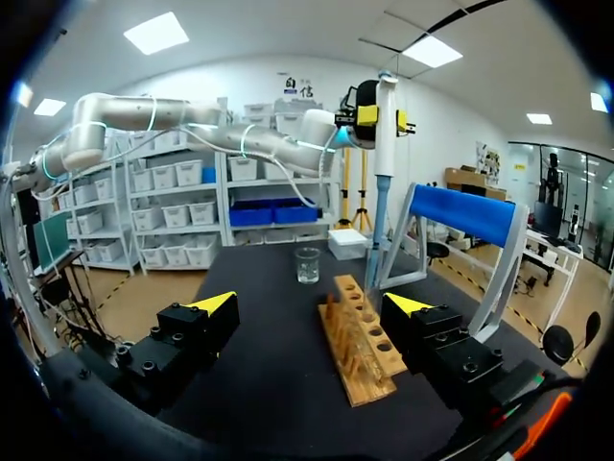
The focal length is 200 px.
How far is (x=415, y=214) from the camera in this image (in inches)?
16.54

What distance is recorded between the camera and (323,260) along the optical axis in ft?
2.17

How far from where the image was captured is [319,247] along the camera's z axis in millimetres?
772

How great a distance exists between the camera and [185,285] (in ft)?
5.58

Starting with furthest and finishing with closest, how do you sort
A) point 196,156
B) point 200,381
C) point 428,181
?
point 428,181 → point 196,156 → point 200,381

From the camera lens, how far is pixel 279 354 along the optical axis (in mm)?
293

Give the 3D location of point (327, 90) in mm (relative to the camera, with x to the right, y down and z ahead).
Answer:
(210, -1699, 2172)

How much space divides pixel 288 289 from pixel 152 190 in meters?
2.01

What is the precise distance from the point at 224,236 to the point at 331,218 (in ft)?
3.63

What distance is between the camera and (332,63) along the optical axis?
6.789 ft

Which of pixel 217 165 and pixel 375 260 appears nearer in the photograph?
pixel 375 260

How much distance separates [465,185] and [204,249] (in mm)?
2823

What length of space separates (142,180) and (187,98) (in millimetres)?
1167

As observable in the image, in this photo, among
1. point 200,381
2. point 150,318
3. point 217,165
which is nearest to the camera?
point 200,381

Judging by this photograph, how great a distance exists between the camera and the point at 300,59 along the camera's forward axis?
1.98 meters

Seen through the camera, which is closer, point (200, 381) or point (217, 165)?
point (200, 381)

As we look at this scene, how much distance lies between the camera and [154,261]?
5.724 ft

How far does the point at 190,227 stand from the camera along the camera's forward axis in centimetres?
181.9

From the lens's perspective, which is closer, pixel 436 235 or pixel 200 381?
pixel 200 381

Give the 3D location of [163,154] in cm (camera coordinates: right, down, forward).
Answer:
(-159.3, -75.9, 166.5)

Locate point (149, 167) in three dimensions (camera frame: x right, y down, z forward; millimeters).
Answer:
(-2048, -719, 1882)

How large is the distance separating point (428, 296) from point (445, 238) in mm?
2640

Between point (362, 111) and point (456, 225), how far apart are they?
25.7 cm
